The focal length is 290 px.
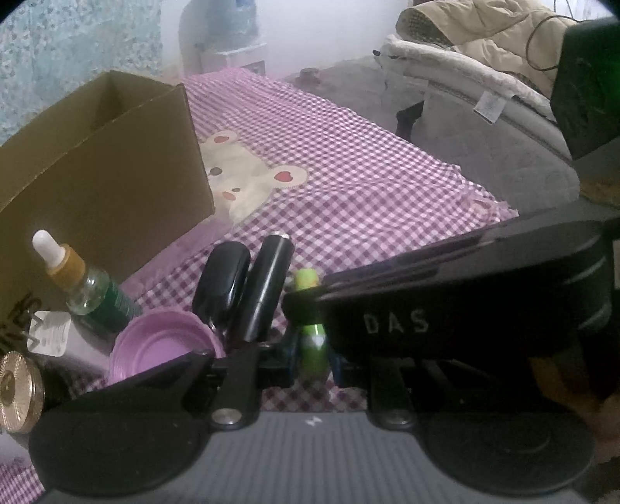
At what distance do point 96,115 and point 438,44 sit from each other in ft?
2.340

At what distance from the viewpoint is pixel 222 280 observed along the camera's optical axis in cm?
19.3

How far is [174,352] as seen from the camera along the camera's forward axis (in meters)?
0.167

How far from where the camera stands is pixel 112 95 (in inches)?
9.41

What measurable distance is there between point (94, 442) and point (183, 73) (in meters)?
1.607

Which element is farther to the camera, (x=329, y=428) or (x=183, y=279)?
(x=183, y=279)

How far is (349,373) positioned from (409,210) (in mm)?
188

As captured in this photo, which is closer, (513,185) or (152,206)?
(152,206)

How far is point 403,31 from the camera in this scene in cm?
52.1

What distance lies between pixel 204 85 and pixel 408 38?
1.647 feet

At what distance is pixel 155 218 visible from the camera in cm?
19.6

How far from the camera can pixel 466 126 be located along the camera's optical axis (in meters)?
0.523

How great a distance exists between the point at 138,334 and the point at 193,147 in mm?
135

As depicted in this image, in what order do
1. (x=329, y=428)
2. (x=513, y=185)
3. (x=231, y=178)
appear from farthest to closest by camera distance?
(x=513, y=185) > (x=231, y=178) > (x=329, y=428)

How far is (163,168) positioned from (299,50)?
6.139ft

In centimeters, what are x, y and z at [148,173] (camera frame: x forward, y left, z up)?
(16.8, 11.1, 6.2)

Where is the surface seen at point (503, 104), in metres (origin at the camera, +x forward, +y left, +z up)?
(0.423, -0.386, 0.324)

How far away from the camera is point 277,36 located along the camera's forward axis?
1.322 m

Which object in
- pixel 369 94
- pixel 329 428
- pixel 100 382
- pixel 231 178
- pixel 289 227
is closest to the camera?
pixel 329 428

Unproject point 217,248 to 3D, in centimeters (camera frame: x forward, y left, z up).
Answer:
(21.2, 7.1, 1.3)

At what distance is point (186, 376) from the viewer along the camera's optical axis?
78 millimetres

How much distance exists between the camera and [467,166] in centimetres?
57.9

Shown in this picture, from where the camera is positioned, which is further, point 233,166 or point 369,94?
point 369,94
